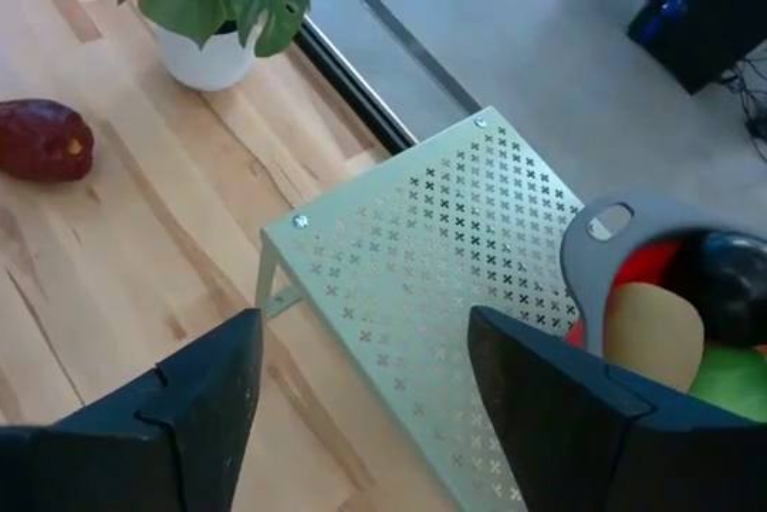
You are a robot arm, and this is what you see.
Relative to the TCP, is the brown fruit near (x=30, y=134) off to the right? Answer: Nope
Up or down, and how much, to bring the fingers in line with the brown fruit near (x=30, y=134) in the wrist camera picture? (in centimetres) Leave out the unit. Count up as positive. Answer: 1.6
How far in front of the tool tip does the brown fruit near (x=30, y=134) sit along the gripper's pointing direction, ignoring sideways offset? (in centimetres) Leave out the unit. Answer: 26.3
